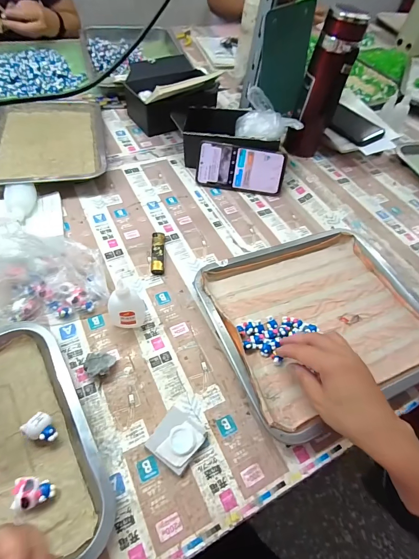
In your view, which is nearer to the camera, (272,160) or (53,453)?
(53,453)

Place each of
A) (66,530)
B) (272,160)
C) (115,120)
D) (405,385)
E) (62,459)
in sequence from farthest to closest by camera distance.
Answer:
(115,120) > (272,160) > (405,385) > (62,459) > (66,530)

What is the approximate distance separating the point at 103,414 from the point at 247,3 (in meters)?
0.86

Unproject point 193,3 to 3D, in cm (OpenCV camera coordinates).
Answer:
(-7.1, -119.9, 139.0)

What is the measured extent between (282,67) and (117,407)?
0.64m

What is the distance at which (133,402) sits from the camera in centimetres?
35.0

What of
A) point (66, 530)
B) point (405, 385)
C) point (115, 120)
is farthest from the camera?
point (115, 120)

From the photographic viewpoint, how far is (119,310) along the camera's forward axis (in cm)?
37.4

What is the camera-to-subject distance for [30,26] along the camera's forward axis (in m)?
0.75

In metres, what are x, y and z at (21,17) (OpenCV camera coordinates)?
(-0.435, -0.603, 0.734)

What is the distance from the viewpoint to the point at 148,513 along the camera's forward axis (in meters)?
0.29

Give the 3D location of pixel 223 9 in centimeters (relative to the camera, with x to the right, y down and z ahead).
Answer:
(4.8, -92.3, 109.4)

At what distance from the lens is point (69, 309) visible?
400mm

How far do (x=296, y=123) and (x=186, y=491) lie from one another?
22.53 inches

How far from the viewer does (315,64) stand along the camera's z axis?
0.55 meters

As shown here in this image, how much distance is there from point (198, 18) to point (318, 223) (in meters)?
1.38

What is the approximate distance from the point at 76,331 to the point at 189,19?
1.61 meters

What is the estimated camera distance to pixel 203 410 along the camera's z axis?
0.35 m

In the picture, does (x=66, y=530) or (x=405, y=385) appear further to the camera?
(x=405, y=385)

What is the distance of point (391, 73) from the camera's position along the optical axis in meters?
0.92

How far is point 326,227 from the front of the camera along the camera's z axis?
0.56 metres

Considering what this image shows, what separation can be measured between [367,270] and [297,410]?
10.73 inches
